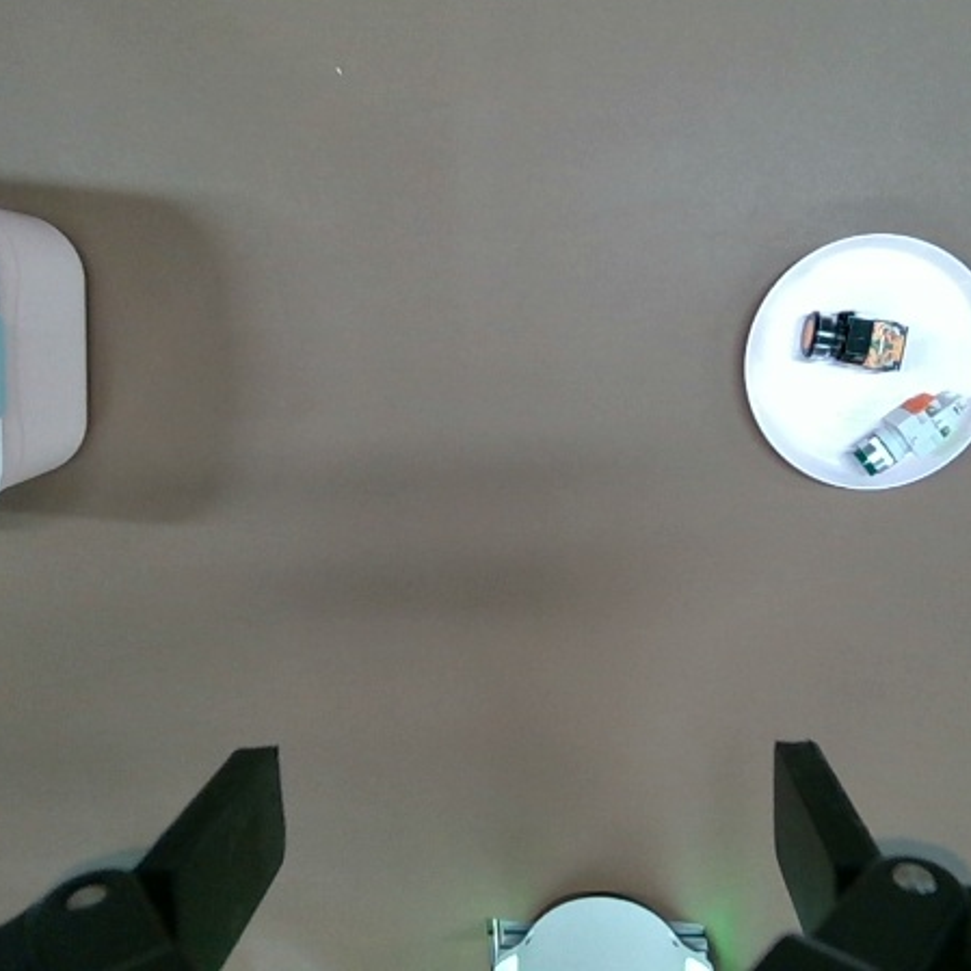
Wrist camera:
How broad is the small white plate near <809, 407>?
7.3 inches.

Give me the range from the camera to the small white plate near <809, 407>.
24.6 inches.

